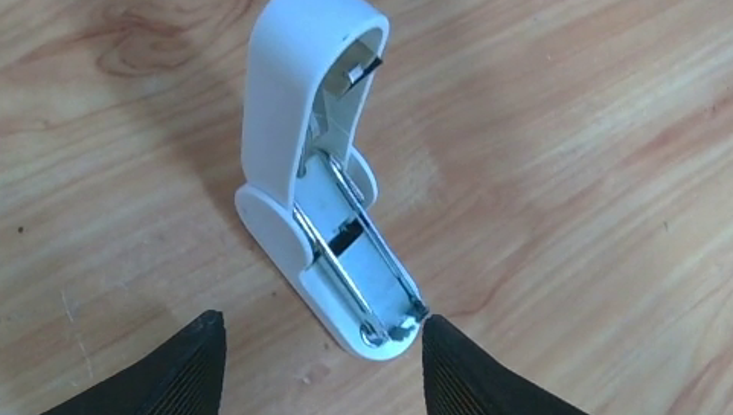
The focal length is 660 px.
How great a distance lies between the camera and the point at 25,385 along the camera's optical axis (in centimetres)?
14.4

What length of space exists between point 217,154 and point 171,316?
0.044 m

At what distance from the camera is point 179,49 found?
170 mm

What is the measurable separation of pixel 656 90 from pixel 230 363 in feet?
0.648

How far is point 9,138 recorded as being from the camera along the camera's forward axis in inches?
5.80

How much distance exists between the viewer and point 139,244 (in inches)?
6.31

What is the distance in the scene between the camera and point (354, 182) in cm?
17.0

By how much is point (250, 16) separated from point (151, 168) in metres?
0.051

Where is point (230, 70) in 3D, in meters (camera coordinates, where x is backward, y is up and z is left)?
(-0.177, 0.036, 0.037)

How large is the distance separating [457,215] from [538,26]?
76 mm

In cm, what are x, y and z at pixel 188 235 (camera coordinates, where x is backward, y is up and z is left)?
(-16.7, -0.7, 4.6)

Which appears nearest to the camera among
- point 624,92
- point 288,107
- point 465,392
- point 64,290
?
point 465,392

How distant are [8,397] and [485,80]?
0.550ft

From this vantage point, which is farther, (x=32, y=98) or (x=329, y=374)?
(x=329, y=374)

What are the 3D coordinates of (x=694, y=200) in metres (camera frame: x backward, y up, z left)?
(-0.274, 0.002, -0.132)

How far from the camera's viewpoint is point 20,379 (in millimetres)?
143

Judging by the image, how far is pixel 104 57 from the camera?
0.160 metres

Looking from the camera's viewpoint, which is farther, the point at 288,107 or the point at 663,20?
the point at 663,20

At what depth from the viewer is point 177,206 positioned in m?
0.166

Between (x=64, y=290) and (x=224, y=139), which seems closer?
(x=64, y=290)

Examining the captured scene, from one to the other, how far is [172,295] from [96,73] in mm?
58

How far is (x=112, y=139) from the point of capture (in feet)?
0.522

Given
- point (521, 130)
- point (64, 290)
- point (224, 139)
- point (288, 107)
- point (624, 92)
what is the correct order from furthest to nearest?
1. point (624, 92)
2. point (521, 130)
3. point (224, 139)
4. point (64, 290)
5. point (288, 107)
